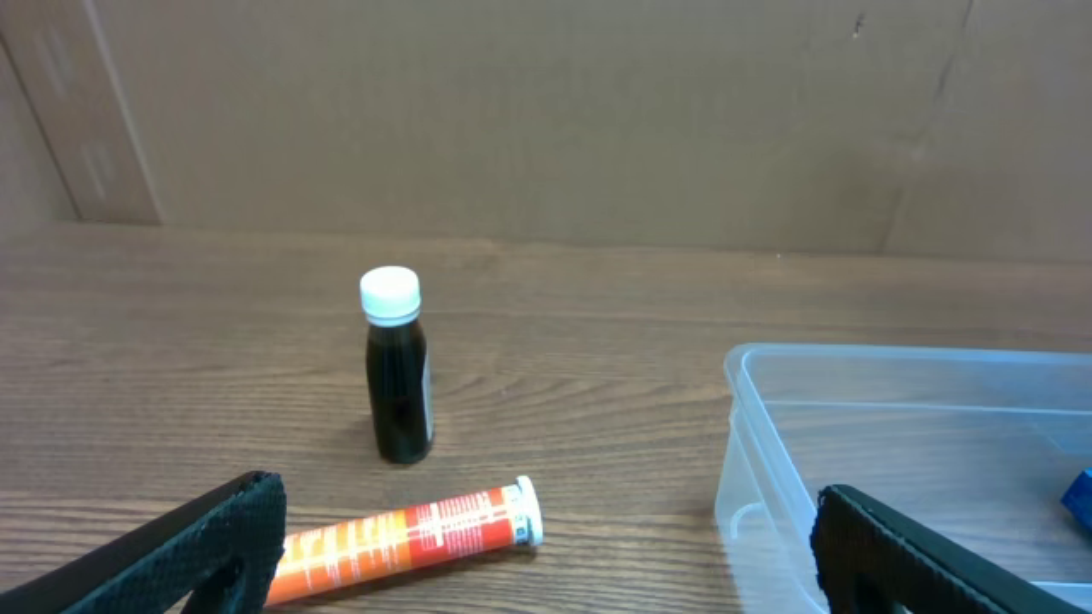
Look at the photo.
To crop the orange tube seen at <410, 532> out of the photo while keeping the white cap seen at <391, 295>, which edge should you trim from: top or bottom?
bottom
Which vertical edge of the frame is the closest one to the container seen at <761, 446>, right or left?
right
